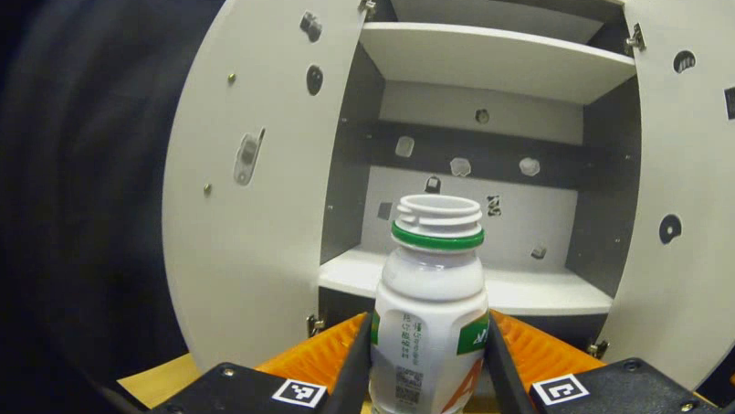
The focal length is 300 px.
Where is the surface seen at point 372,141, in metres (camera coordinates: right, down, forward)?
(0.010, -0.170, 0.655)

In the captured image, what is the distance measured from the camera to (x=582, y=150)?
51.2cm

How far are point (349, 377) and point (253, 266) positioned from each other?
207 millimetres

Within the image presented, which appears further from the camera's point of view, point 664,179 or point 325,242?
point 325,242

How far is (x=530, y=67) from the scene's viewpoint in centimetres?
39.9

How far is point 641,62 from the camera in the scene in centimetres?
23.8

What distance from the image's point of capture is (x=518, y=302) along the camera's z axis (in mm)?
369

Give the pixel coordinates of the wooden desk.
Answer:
[160,387]

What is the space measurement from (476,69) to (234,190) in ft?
1.608

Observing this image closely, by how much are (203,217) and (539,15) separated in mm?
663

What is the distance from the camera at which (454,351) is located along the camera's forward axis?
10.4 centimetres

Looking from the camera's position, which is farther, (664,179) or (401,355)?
(664,179)

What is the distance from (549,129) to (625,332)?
1.678 feet

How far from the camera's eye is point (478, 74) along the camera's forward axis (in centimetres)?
49.4

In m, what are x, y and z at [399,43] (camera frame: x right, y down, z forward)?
(0.042, -0.312, 0.421)

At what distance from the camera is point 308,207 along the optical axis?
14.39 inches

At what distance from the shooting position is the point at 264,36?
0.205 m

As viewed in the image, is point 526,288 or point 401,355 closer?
point 401,355
